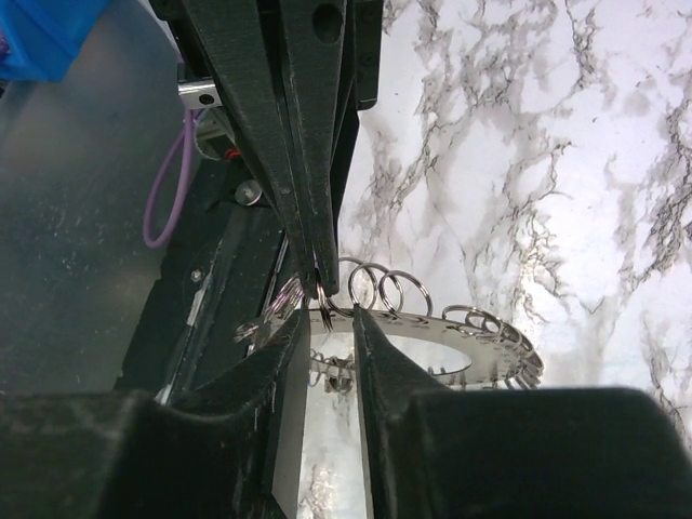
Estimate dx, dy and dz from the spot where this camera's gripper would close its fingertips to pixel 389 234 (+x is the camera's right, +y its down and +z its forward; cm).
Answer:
(4.4, -4.6, 24.8)

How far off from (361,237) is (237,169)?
0.165 m

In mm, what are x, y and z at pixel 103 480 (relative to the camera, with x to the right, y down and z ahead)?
(-19, 17, 32)

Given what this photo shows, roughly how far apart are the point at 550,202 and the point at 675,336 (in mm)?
139

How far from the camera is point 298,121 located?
12.1 cm

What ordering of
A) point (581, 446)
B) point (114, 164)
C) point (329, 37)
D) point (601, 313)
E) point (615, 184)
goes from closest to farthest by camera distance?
point (581, 446), point (329, 37), point (601, 313), point (615, 184), point (114, 164)

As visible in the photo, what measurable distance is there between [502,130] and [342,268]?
20.4 cm

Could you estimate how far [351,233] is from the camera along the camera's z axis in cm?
40.7

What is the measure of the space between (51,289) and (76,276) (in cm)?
3.3

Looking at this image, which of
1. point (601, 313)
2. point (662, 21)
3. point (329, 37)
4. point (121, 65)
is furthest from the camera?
point (121, 65)

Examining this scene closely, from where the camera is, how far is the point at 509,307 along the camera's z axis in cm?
34.8

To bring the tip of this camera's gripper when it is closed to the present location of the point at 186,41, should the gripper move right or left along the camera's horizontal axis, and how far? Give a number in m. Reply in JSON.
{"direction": "left", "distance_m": 0.052}

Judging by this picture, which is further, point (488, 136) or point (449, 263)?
point (488, 136)

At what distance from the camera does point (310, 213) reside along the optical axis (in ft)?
0.429

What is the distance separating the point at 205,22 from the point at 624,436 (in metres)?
0.120

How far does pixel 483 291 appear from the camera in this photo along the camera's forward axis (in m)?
0.358

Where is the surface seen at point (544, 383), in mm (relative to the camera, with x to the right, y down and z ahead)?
(150, 93, 323)

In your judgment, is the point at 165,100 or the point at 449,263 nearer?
the point at 449,263

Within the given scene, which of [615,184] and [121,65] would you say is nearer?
[615,184]

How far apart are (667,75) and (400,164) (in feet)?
0.842

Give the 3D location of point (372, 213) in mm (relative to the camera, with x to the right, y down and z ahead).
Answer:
(23, -46, 409)

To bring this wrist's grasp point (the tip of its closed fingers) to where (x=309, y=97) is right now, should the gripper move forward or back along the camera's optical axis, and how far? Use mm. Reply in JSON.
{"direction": "back", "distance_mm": 30}

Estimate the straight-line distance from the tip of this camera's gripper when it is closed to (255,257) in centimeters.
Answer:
29.0

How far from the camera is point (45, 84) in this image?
0.603 m

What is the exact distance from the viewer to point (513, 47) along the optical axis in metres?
0.439

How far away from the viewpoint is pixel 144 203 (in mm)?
480

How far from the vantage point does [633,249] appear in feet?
1.121
